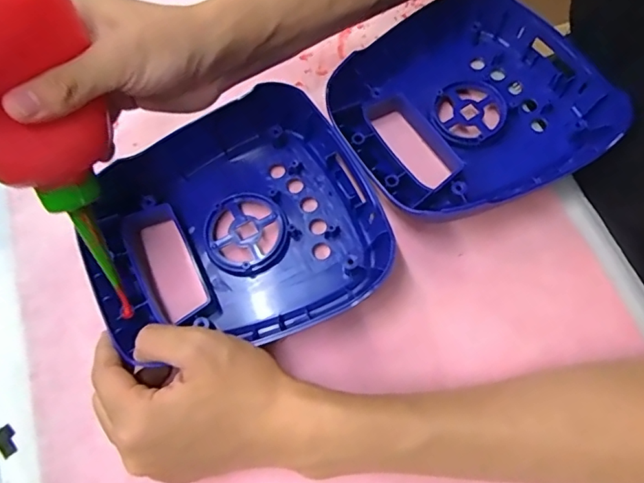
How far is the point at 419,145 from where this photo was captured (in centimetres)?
37.0

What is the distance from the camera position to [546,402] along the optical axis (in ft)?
0.840

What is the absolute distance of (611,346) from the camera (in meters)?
0.306

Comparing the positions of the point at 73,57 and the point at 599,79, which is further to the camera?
the point at 599,79

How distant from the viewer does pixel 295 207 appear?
35.2 cm

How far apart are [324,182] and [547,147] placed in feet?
0.536

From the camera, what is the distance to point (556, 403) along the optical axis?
0.255 metres

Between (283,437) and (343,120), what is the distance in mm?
209

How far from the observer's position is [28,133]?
9.64 inches

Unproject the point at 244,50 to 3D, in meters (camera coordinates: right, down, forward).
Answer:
(-0.046, -0.114, 0.303)

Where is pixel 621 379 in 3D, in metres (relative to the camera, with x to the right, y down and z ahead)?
(0.156, 0.072, 0.256)

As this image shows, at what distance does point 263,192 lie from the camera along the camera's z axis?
0.361 meters

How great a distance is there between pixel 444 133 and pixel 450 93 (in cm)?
3.7

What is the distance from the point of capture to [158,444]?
0.253 meters

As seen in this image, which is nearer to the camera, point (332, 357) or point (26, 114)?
point (26, 114)

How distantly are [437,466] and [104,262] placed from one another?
0.220 m

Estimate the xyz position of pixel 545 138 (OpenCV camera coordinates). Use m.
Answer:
(0.163, -0.075, 0.360)

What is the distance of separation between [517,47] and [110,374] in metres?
0.366

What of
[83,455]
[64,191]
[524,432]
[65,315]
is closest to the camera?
[524,432]

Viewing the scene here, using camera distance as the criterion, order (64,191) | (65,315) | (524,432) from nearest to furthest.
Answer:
(524,432)
(64,191)
(65,315)

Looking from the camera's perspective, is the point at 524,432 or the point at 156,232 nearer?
the point at 524,432

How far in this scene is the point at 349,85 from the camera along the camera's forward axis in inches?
14.65

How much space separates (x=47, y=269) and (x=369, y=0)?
28.4 centimetres
